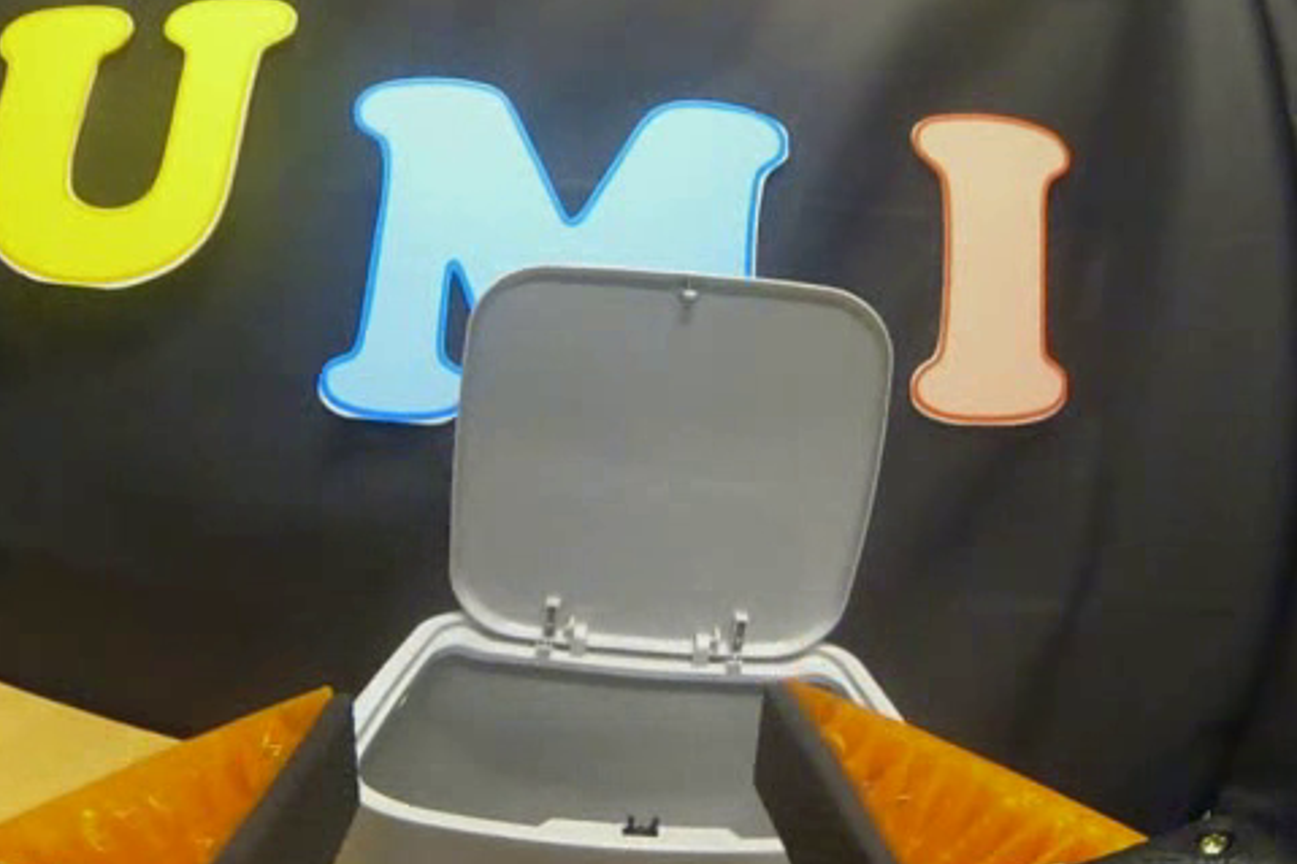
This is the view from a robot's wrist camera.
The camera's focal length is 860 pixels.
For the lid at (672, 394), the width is 21 centimeters.
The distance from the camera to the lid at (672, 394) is 40 centimeters.
